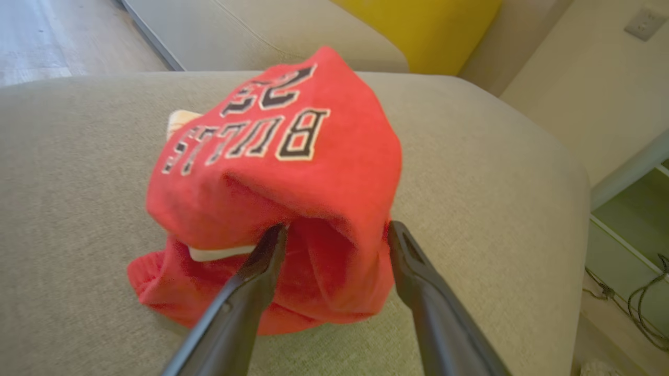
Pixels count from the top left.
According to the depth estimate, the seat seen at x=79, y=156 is 17.1 centimeters from the camera.
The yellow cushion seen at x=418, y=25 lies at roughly 81.2 centimeters from the camera.
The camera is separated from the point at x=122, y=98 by 22.0 centimeters.
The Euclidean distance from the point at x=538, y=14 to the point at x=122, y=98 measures 110.2 centimeters.
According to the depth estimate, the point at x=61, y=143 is 17.6 centimeters from the camera.
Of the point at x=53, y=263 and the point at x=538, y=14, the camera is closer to the point at x=53, y=263.
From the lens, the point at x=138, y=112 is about 21.3 centimeters away.
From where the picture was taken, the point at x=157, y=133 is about 20.2 centimeters away.
